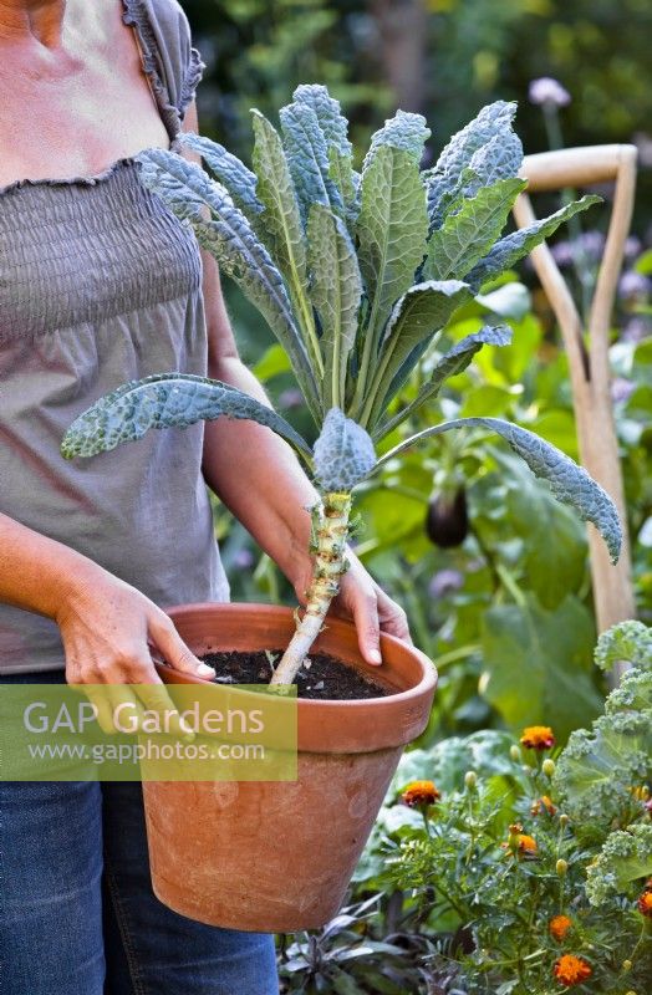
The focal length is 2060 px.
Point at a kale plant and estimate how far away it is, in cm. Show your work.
Pixel: (346, 295)
Edges: (291, 678), (401, 111)
Span in pixels = √((401 − 291)² + (678 − 111)²) = 578 px
Real span ≈ 52.7 cm
Distance = focal length × real span ÷ span in pixels = 2060 × 52.7 ÷ 578 = 187.8 cm
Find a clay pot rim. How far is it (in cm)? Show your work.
Pixel: (334, 622)
Edges: (164, 610), (433, 689)
Span in pixels = √((433 − 164)² + (689 − 610)²) = 280 px
Real span ≈ 26.1 cm
Distance = focal length × real span ÷ span in pixels = 2060 × 26.1 ÷ 280 = 192.0 cm
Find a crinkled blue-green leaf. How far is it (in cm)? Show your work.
Pixel: (230, 248)
Edges: (153, 148), (317, 409)
Span in pixels = √((317 − 153)² + (409 − 148)²) = 308 px
Real span ≈ 28.1 cm
Distance = focal length × real span ÷ span in pixels = 2060 × 28.1 ÷ 308 = 187.9 cm
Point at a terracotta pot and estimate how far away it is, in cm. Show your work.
Pixel: (285, 819)
Edges: (215, 923), (355, 632)
Span in pixels = √((355 − 215)² + (923 − 632)²) = 323 px
Real span ≈ 29.7 cm
Distance = focal length × real span ÷ span in pixels = 2060 × 29.7 ÷ 323 = 189.4 cm
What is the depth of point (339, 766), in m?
1.843
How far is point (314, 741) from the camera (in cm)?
180.8
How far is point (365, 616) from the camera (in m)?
2.021
